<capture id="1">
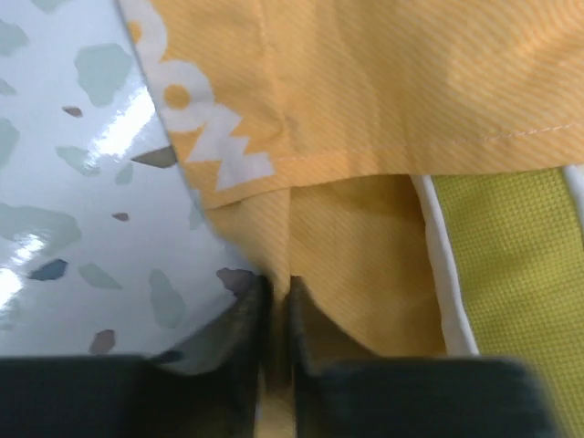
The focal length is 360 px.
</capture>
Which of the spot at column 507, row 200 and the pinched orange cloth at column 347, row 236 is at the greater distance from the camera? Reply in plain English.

The pinched orange cloth at column 347, row 236 is the more distant one.

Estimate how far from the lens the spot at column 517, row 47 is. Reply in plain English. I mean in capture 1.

Its depth is about 12.1cm.

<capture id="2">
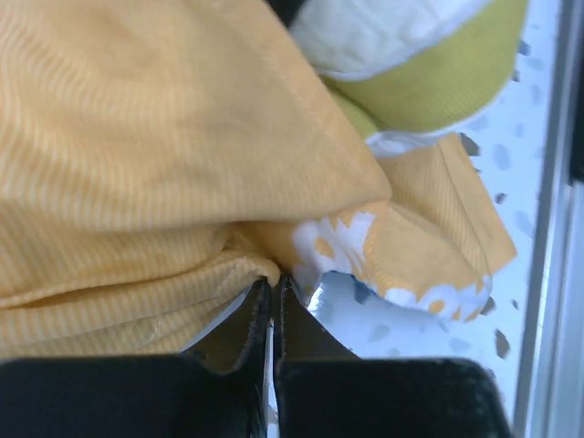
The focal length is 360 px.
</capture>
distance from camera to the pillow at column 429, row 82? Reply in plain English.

I'd say 11.7cm.

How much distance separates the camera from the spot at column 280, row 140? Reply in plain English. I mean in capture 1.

About 13.0cm from the camera.

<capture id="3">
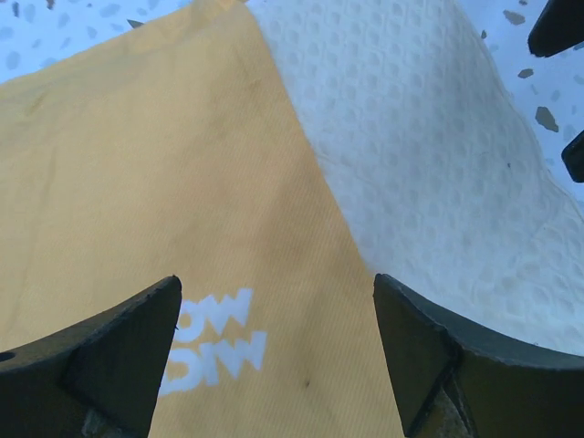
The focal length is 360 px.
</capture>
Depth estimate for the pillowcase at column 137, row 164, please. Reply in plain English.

Estimated at 22.9cm.

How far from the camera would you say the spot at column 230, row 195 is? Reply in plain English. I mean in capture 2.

Approximately 10.7cm.

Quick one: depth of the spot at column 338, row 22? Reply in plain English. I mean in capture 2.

Around 11.3cm.

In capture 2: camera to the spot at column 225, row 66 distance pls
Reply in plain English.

It's 9.9cm away.

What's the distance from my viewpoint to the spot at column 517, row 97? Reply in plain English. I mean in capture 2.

Estimated at 26.4cm.

